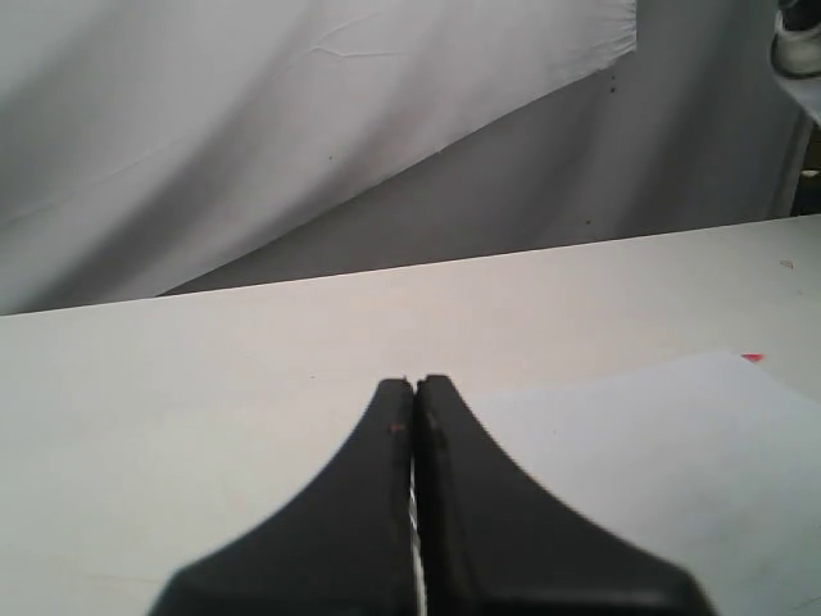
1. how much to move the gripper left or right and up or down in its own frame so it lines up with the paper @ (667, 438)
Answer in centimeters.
It's 17.9 cm right and 18.8 cm down in the gripper's frame.
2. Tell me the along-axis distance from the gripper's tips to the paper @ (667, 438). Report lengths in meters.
Approximately 0.276 m.
